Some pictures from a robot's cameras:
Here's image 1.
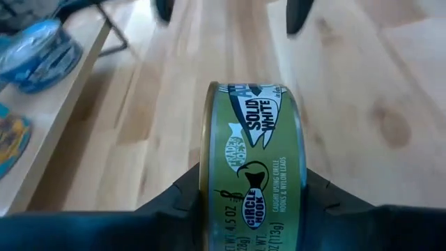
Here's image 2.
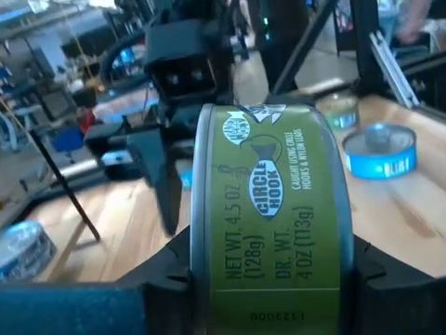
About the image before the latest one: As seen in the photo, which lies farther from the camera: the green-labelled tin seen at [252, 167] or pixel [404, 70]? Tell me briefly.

Probably pixel [404, 70].

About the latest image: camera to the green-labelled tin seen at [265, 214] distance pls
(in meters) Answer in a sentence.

It's roughly 0.07 metres from the lens.

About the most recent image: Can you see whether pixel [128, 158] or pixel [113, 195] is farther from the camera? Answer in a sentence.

That would be pixel [113, 195].

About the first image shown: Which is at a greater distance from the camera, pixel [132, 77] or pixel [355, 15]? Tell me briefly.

Looks like pixel [132, 77].

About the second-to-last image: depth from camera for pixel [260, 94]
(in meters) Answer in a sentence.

The camera is 0.09 metres from pixel [260, 94].

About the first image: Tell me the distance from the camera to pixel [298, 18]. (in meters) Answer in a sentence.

Its depth is about 0.10 metres.

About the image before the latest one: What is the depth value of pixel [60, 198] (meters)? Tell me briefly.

About 0.21 metres from the camera.

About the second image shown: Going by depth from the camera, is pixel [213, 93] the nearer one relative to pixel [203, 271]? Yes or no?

no

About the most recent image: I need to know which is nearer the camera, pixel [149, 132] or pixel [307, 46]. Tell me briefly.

Pixel [149, 132], I think.

